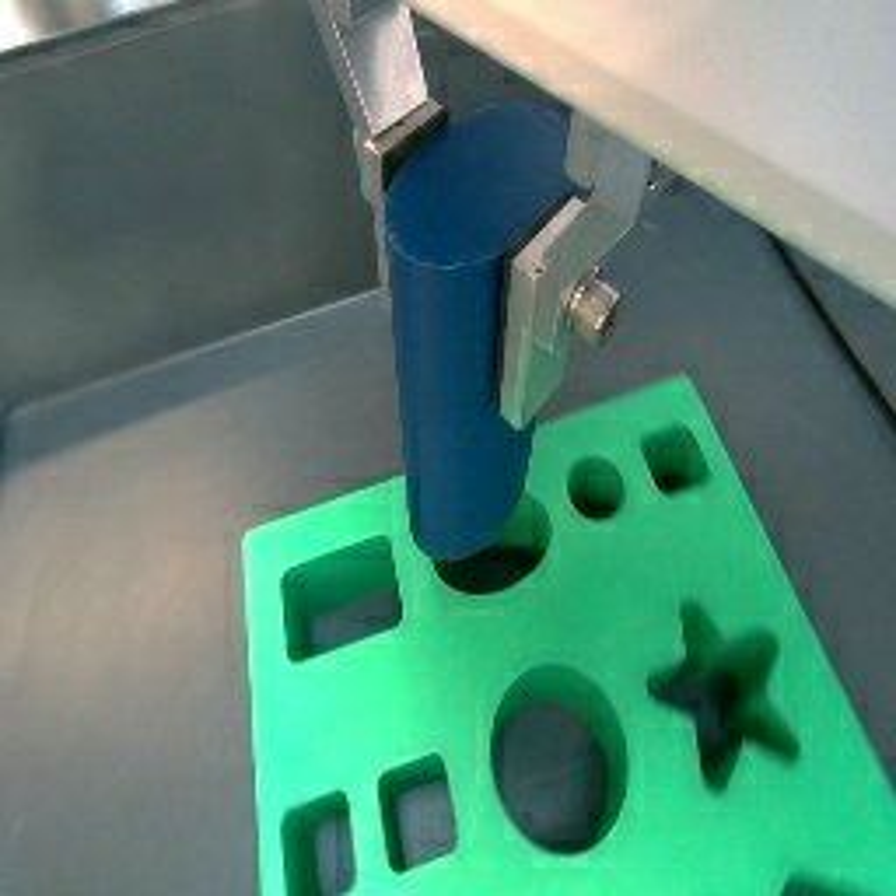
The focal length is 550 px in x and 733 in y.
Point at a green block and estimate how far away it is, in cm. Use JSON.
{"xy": [649, 593], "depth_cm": 23.4}
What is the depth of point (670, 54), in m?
0.069
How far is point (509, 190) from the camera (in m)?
0.118
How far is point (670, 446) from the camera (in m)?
0.275
